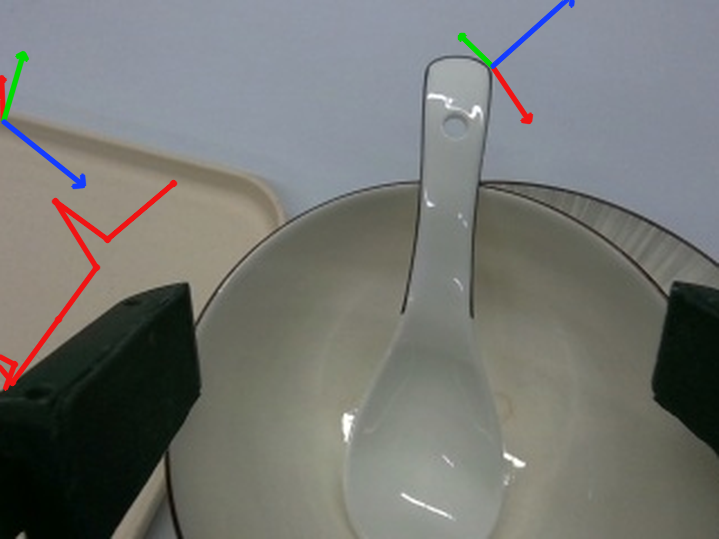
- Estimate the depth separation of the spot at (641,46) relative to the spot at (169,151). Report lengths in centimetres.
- 4.0 cm
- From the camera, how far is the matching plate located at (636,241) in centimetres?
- 17.0 cm
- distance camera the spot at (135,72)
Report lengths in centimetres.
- 27.1 cm
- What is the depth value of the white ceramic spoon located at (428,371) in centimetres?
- 13.5 cm
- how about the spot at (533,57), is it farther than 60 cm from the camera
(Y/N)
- N
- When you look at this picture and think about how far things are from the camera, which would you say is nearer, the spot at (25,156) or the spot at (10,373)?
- The spot at (10,373)
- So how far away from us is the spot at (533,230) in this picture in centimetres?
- 12.8 cm
